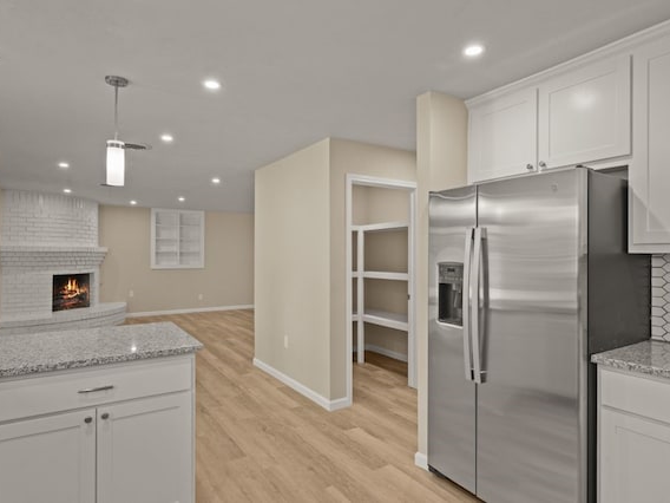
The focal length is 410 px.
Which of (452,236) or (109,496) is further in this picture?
(452,236)

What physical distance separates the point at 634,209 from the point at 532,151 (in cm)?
63

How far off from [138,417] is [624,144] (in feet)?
9.11

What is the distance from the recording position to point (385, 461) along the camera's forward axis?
2780 mm

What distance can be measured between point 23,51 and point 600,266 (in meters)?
3.15

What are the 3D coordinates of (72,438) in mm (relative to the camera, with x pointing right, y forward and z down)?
(-1183, 1828, 843)

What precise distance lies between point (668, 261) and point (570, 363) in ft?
3.12

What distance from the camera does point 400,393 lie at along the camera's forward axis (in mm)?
4100

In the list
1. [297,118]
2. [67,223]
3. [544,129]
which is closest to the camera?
[544,129]

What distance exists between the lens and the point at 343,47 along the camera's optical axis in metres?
2.15

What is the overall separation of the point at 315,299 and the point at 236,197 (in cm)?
439

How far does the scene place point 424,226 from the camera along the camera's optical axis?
2812mm

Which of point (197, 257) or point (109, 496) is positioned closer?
point (109, 496)

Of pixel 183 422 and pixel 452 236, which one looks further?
pixel 452 236

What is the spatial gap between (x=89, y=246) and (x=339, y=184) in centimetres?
628

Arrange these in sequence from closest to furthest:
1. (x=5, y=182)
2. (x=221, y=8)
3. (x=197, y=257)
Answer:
(x=221, y=8) → (x=5, y=182) → (x=197, y=257)

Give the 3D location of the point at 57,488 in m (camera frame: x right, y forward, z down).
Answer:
(-1.24, 1.80, 1.05)

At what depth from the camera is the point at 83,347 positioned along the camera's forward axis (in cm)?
207

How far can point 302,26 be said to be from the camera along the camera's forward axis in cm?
195

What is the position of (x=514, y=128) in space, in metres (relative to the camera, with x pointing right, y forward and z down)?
(1.13, 2.57, -0.77)

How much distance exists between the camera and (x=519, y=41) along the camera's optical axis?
210 cm

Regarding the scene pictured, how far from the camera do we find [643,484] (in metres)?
1.76

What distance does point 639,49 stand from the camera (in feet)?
6.69
